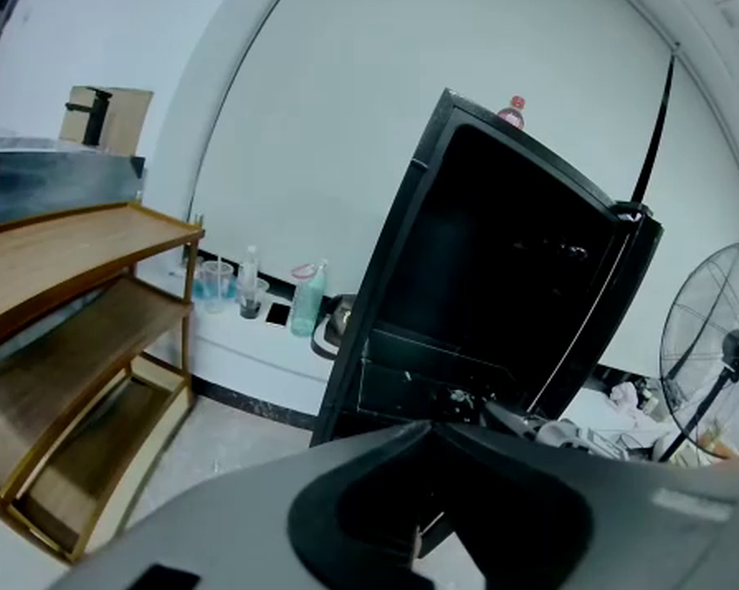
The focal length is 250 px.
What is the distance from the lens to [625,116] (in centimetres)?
61.5

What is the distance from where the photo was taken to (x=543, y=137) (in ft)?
2.35

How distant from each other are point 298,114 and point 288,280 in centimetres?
59.0

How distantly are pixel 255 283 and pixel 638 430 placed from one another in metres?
2.40

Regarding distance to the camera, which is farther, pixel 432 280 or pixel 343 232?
pixel 343 232

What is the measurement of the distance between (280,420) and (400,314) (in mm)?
680

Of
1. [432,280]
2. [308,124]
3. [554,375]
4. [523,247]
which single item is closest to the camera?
[554,375]

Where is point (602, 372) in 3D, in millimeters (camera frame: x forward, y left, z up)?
(1288, -1681, -583)

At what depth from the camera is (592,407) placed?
3.456 ft

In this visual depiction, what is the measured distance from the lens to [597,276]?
0.31 metres

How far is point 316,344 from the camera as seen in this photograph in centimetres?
82.9

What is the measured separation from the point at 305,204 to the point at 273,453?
89.3cm

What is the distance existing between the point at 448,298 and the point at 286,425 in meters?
0.81

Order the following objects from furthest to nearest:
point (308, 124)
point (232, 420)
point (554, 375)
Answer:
1. point (232, 420)
2. point (308, 124)
3. point (554, 375)

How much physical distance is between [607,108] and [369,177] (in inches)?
43.24

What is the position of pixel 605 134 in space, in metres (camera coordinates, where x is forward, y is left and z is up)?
(0.664, -0.971, 0.722)

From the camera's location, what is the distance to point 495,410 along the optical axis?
270 millimetres

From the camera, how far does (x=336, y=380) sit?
0.41 metres

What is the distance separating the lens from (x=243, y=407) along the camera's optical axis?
91.8 centimetres

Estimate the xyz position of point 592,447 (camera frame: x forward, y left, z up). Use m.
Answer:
(0.159, -0.212, -0.154)

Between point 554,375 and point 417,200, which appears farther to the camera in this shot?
point 554,375

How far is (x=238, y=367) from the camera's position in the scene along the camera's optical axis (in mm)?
857

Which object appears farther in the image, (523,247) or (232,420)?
(232,420)
